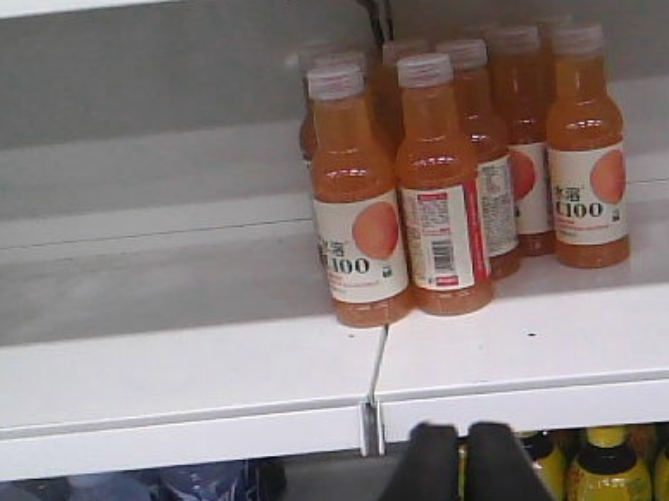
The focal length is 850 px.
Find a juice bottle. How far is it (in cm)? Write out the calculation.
Location: (585, 117)
Edge pixels: (577, 26), (594, 268)
Span in pixels = √((594 - 577)² + (268 - 26)²) = 243 px
Actual span ≈ 19.8 cm
Depth = focal length · actual span / span in pixels = 850 · 19.8 / 243 = 69.3 cm
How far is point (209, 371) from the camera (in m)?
0.63
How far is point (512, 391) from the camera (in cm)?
56.3
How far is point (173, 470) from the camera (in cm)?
75.8
